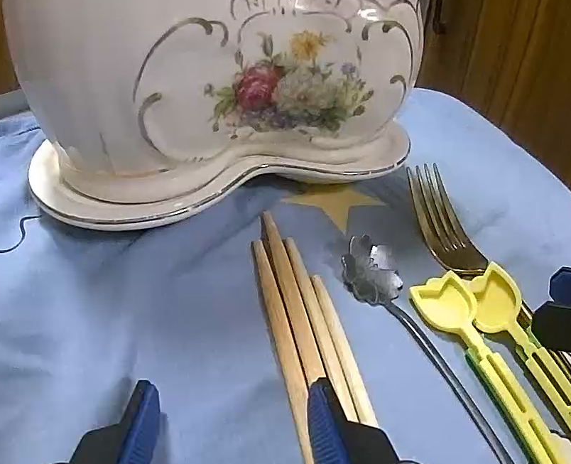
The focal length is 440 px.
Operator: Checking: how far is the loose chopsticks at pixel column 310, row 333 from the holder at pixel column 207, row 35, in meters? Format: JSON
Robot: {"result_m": 0.102}
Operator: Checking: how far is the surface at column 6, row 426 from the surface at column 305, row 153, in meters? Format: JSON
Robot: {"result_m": 0.156}
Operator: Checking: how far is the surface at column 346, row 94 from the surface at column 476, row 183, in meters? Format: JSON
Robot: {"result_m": 0.122}
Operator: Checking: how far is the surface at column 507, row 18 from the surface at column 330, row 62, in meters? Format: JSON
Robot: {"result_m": 0.452}
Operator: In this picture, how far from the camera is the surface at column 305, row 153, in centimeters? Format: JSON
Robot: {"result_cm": 19.0}
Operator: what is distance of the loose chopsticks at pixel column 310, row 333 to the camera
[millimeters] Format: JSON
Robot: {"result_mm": 145}
